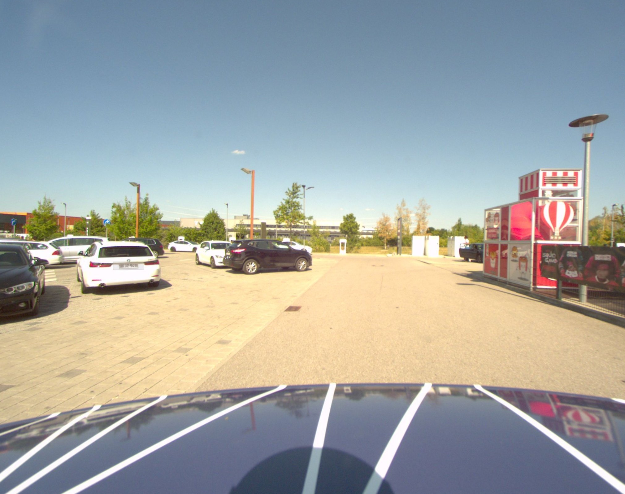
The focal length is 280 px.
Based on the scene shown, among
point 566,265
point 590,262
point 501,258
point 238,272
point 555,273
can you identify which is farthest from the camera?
point 238,272

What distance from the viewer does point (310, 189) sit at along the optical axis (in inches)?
952

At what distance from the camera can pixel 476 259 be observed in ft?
64.5

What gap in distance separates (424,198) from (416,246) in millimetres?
19773

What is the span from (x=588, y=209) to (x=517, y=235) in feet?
9.21

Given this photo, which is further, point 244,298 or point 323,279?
point 323,279

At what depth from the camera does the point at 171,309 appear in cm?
711

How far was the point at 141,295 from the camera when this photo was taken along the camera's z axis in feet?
28.5

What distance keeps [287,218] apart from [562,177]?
56.4ft

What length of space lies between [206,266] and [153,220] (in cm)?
1182

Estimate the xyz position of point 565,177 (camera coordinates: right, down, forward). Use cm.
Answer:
(819, -225, 848)

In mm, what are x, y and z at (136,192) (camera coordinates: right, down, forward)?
(-14321, -4474, 24250)

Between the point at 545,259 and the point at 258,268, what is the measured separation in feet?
33.9

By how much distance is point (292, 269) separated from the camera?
14.0 metres

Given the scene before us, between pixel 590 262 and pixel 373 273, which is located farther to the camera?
pixel 373 273

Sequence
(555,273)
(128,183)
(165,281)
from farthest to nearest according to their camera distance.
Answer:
(128,183)
(165,281)
(555,273)

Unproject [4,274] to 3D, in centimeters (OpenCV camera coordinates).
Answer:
(-605, 55, 605)

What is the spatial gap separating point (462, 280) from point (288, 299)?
7091mm

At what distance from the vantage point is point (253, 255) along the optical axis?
12.5 meters

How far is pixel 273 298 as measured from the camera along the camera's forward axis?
8387 millimetres

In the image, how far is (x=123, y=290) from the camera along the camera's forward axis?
9477 mm

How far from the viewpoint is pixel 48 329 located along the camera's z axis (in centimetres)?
562

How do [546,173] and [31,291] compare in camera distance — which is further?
[546,173]
